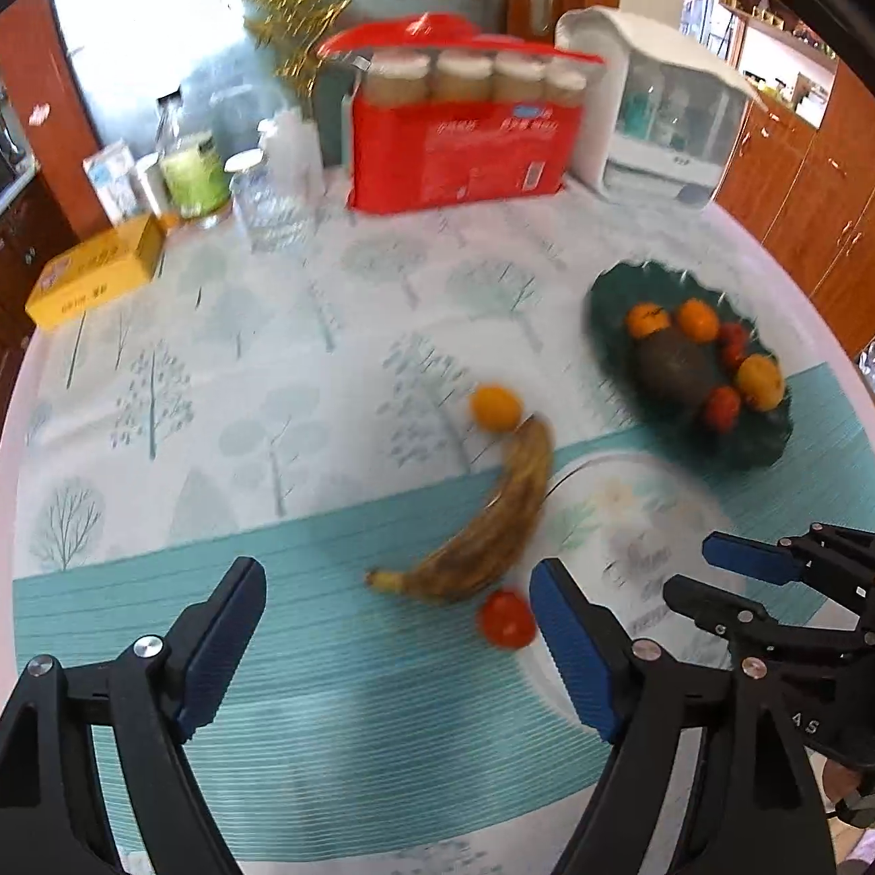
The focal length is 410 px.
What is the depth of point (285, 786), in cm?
18.6
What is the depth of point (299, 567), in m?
0.250
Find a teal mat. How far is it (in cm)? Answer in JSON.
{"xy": [295, 674], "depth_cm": 22.0}
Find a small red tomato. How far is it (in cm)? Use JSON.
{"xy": [507, 618], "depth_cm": 21.0}
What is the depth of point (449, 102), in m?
0.284
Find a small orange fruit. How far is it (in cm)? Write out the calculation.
Location: (495, 406)
Opposite edges: (469, 408), (523, 408)
Apparent size = 523 - 469 = 54 px
Physical size: about 3.8 cm
Depth = focal length * physical size / apparent size = 410 * 3.8 / 54 = 28.9 cm
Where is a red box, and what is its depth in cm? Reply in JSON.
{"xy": [463, 162], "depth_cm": 36.1}
